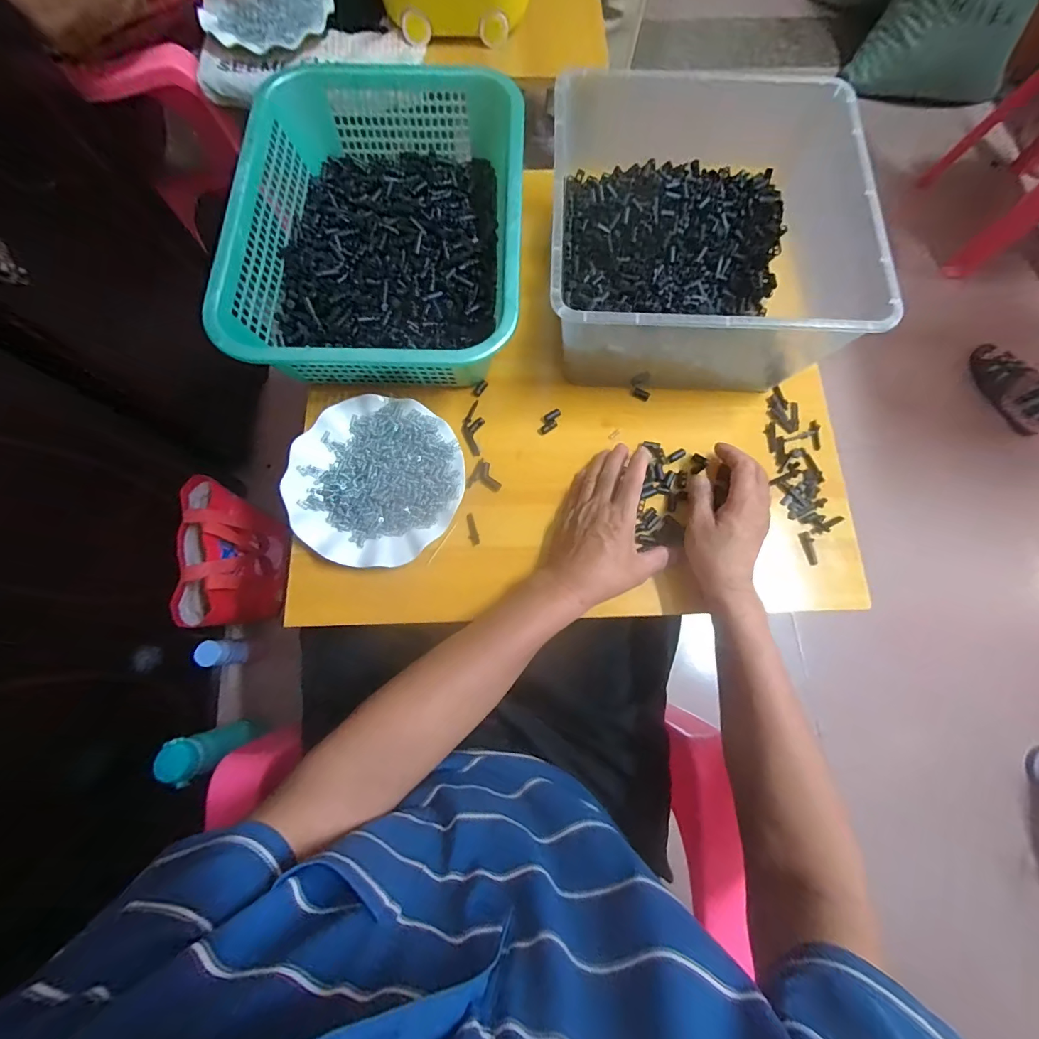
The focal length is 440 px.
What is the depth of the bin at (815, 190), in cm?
47.1
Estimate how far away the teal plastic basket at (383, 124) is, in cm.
49.5
